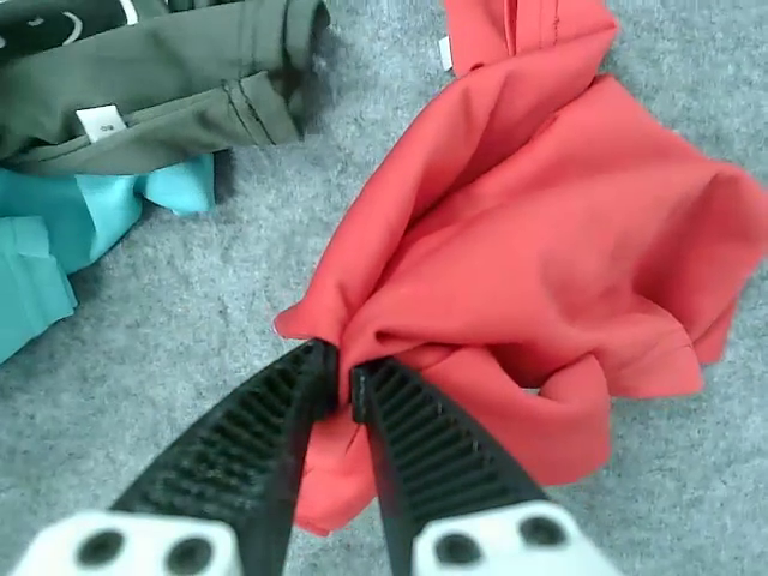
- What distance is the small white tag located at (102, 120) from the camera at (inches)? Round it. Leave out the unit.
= 9
